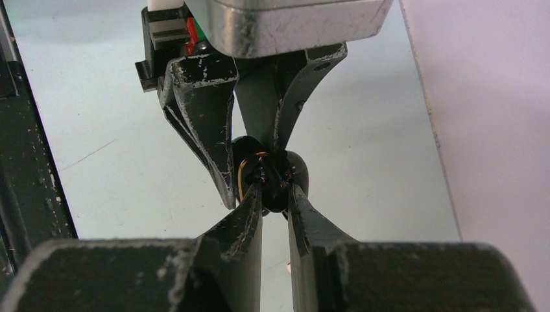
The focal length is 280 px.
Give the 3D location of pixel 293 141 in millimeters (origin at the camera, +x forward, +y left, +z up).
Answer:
(491, -28, 28)

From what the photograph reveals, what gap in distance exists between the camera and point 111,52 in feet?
1.249

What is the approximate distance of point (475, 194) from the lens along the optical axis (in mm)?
625

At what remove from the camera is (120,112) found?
0.381m

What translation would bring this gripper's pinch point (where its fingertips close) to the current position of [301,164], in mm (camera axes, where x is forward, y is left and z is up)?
(9, -14, 13)

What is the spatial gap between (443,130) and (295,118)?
24.53 inches

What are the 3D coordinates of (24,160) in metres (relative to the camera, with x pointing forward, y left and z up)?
(0.332, 0.304, -0.003)

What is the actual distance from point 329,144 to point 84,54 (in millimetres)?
403

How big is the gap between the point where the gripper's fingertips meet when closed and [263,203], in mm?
13

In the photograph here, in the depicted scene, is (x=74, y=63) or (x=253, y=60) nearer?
(x=253, y=60)

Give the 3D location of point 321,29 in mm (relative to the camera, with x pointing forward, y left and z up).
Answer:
(56, -9, 26)

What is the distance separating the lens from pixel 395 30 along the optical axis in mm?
627

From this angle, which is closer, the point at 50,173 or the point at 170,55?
the point at 170,55

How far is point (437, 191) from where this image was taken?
2.109 ft

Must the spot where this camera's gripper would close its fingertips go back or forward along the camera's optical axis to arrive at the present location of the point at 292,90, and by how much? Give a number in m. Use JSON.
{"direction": "back", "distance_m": 0.019}

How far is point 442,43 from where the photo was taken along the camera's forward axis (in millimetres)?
602

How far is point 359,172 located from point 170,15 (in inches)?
19.78

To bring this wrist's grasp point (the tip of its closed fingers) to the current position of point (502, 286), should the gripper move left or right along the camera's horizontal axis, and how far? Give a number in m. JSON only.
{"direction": "right", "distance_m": 0.025}

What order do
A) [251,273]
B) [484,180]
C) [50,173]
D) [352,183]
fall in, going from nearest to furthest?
[251,273] → [50,173] → [352,183] → [484,180]

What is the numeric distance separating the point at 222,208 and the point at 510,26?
596 millimetres

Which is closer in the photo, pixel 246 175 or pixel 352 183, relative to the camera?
pixel 246 175

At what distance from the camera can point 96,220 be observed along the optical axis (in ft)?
1.179

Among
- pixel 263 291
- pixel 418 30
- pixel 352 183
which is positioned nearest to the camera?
pixel 263 291

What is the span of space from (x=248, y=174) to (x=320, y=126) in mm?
380

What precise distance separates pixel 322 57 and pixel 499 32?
59.5 centimetres

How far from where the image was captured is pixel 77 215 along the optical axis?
35.1 cm

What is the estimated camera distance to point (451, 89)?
2.000 ft
